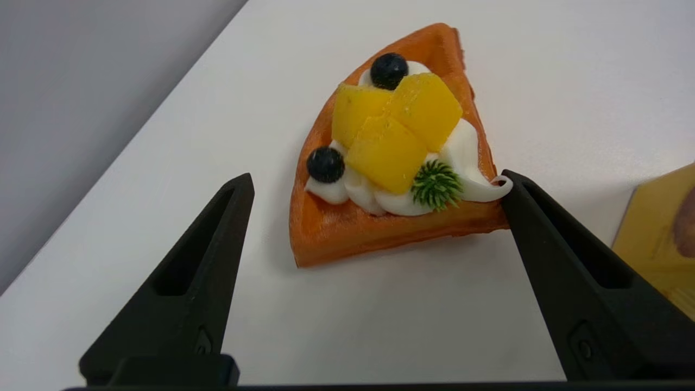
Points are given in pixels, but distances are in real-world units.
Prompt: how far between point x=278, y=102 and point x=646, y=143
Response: Roughly 176 mm.

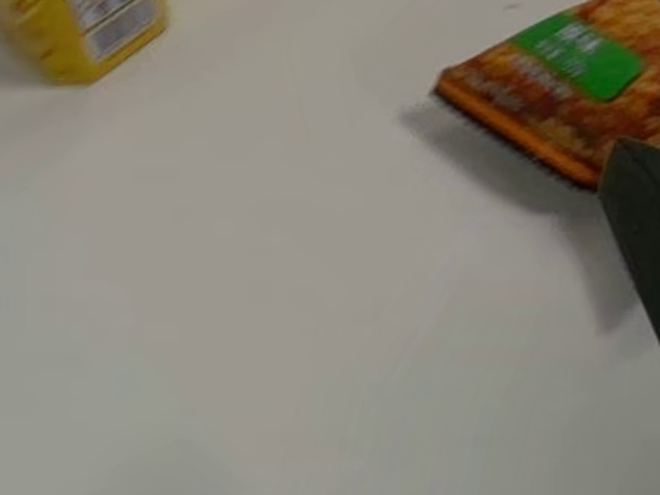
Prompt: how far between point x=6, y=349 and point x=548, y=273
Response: Roughly 177 mm.

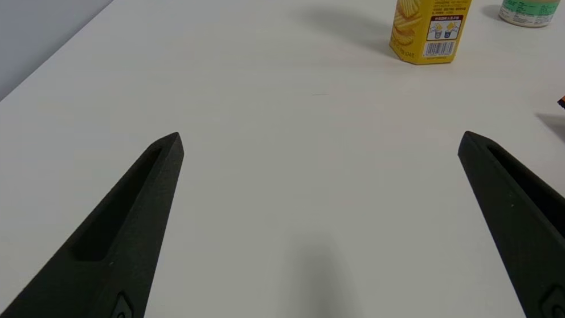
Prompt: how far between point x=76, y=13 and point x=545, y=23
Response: Roughly 577 mm.

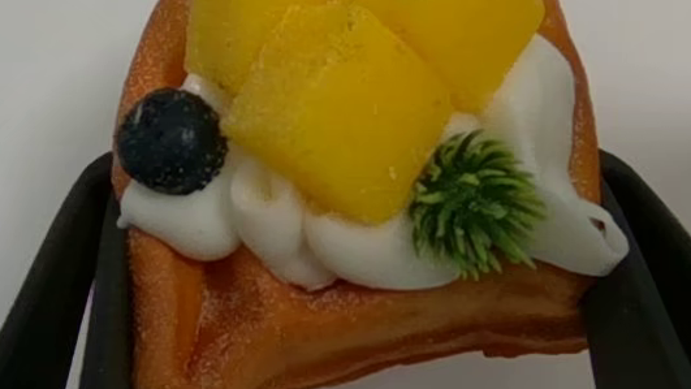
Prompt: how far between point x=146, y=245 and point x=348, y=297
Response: Roughly 27 mm.

